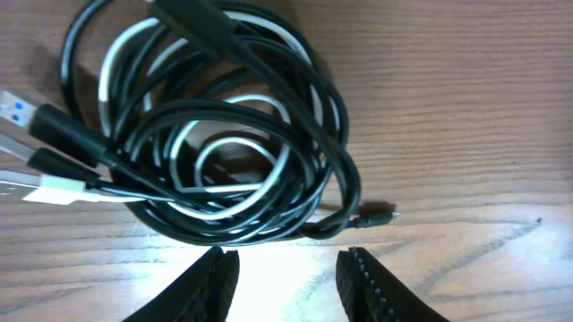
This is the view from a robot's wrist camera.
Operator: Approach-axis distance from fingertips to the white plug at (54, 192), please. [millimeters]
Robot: 16
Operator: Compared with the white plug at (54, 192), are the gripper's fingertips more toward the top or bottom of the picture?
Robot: bottom
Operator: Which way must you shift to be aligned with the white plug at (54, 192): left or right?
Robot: left
